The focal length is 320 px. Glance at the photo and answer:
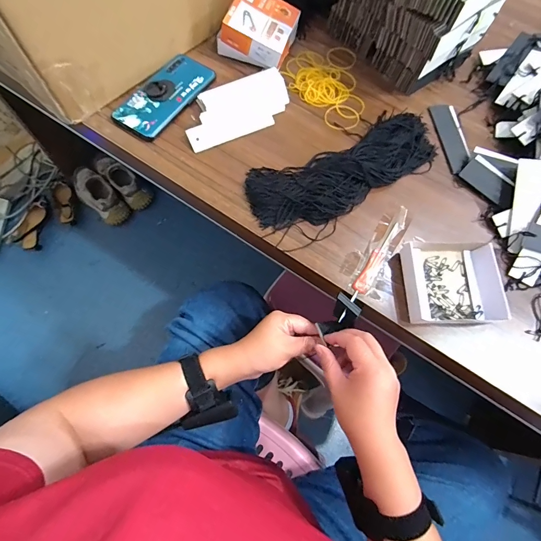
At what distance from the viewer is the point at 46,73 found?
38.1 centimetres

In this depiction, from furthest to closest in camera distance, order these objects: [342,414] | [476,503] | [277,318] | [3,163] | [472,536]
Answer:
1. [3,163]
2. [472,536]
3. [476,503]
4. [277,318]
5. [342,414]

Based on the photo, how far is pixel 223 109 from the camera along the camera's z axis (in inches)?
18.21

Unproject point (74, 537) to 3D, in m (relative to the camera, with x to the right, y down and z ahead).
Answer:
(-0.107, 0.145, 0.177)

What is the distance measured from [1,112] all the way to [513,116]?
1392 millimetres

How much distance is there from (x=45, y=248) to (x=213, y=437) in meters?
1.045

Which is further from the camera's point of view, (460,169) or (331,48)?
(331,48)

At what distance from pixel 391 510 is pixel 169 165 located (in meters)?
0.472

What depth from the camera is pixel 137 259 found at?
120.8 centimetres

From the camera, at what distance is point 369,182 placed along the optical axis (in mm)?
437

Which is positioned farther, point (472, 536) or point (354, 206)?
point (472, 536)

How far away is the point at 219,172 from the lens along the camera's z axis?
443 millimetres

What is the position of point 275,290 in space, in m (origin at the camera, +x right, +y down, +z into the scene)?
(0.012, 0.044, 0.703)

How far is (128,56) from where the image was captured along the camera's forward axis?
0.446 metres

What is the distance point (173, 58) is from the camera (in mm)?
498

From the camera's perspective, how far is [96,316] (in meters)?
1.153

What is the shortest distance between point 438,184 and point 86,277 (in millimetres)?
1168

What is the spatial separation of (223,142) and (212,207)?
10.4 centimetres

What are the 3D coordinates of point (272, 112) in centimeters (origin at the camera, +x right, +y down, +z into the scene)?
(0.3, -23.6, 48.3)

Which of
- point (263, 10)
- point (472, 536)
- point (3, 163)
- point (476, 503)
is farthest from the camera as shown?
point (3, 163)

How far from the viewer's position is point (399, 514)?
1.003 feet

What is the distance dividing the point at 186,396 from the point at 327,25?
2.048 feet
